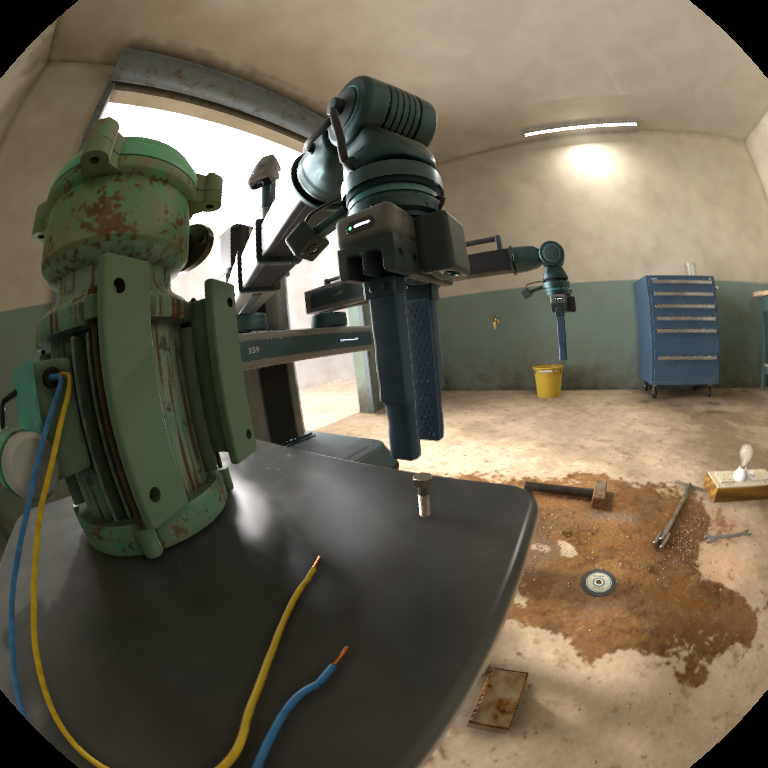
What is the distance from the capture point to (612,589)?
1.378 feet

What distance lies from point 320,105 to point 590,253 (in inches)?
104.10

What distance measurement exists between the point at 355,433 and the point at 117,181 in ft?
6.372

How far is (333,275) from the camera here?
5.228 meters

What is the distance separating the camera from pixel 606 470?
95.1 cm

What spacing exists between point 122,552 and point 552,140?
12.029ft

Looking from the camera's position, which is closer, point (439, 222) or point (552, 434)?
point (439, 222)

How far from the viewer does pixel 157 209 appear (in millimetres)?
155

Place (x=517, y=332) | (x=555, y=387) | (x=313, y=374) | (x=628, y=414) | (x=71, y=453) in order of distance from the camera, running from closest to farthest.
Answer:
1. (x=71, y=453)
2. (x=628, y=414)
3. (x=555, y=387)
4. (x=517, y=332)
5. (x=313, y=374)

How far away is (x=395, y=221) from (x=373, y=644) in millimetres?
207

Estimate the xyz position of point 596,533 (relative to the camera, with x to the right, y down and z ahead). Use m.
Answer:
(0.624, 0.439, 0.632)

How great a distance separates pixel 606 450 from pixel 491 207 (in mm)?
2510

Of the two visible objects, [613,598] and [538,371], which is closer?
[613,598]

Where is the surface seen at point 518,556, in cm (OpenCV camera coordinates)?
(8.0, 10.3, 14.3)

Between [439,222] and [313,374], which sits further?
[313,374]

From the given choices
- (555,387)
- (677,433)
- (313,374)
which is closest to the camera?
(677,433)

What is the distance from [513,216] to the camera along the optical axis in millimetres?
2389

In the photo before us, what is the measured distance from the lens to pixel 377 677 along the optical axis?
0.257ft

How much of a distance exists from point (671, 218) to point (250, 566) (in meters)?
3.439

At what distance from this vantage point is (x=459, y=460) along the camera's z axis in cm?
135.4

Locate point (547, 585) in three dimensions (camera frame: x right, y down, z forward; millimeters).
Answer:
(391, 482, 515)

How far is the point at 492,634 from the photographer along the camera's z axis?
95 millimetres

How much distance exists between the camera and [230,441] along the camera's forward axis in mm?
230
